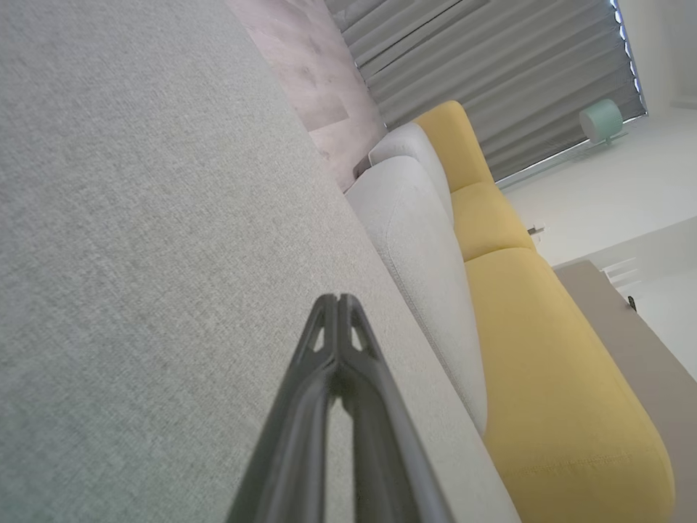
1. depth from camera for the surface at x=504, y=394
92.5 centimeters
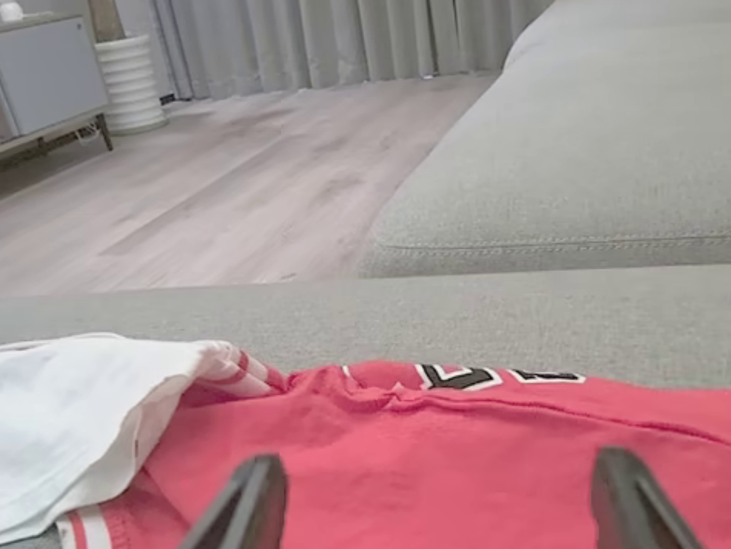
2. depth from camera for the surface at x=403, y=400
26.0 centimeters
